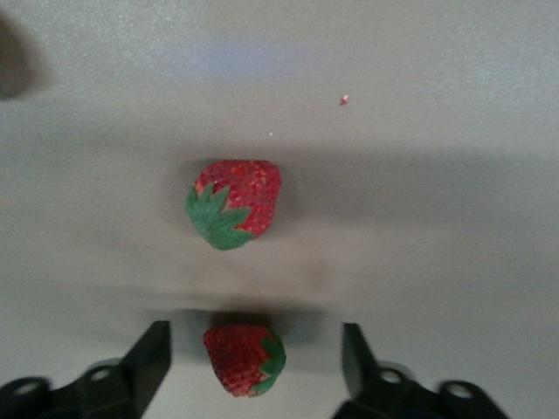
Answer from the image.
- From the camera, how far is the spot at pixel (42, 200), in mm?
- ~142 millimeters
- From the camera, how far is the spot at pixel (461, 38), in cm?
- ~12.4 centimeters
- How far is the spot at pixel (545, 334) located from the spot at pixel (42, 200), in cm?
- ~24.3 centimeters
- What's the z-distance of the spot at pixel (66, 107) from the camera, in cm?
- ~13.1 centimeters
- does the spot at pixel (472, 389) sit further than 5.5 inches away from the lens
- no
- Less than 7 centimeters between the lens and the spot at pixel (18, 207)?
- no
